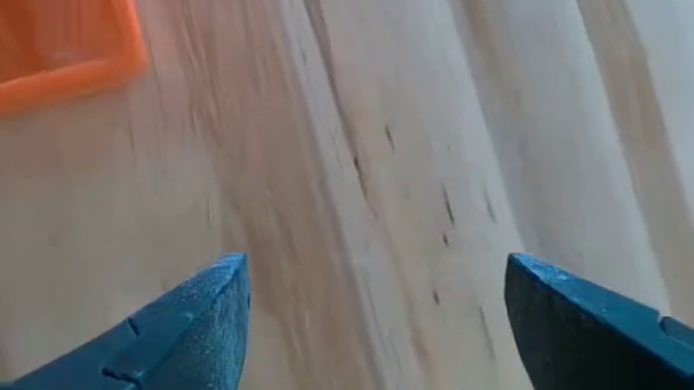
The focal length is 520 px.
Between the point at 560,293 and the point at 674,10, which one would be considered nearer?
the point at 560,293

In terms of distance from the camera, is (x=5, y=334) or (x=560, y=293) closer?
(x=560, y=293)

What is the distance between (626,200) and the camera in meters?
0.18

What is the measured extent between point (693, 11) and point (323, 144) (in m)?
0.14

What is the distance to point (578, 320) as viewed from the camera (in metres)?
0.08

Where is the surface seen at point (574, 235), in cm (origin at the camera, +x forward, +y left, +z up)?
(18.0, -7.8, -1.4)

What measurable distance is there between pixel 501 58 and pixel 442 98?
0.082ft

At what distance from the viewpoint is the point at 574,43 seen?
0.18 meters

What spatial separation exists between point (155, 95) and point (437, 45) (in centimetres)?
9.4

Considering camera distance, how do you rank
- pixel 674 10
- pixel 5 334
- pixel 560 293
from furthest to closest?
1. pixel 674 10
2. pixel 5 334
3. pixel 560 293

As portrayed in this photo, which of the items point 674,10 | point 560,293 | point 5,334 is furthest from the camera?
point 674,10

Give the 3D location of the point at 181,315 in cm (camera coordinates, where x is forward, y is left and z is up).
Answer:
(7.7, 2.5, -1.8)

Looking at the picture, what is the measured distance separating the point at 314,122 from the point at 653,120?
118 mm

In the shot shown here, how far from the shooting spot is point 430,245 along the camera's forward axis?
0.572 ft

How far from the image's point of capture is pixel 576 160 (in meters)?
0.18

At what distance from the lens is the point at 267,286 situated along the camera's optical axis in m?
0.17

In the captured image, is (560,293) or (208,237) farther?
(208,237)

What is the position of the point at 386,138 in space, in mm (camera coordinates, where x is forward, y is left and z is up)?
(173, -13, 19)

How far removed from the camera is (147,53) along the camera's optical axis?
165 mm

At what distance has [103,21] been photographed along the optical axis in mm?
161

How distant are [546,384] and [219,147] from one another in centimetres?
11.7

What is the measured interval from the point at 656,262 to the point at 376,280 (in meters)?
0.10

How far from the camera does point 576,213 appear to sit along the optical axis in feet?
0.59
